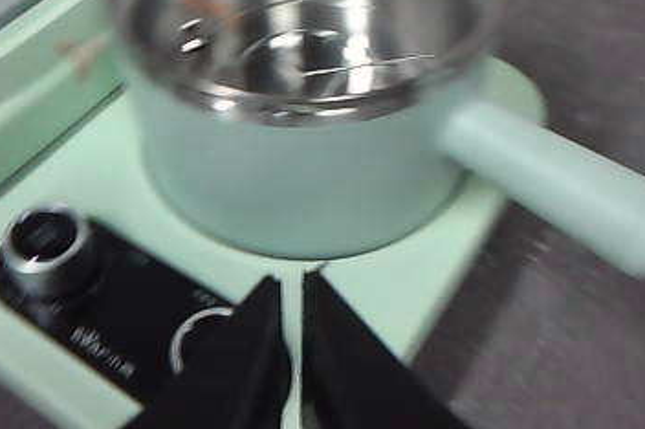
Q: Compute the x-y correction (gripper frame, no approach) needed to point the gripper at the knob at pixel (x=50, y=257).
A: Left by 90 millimetres, then down by 95 millimetres.
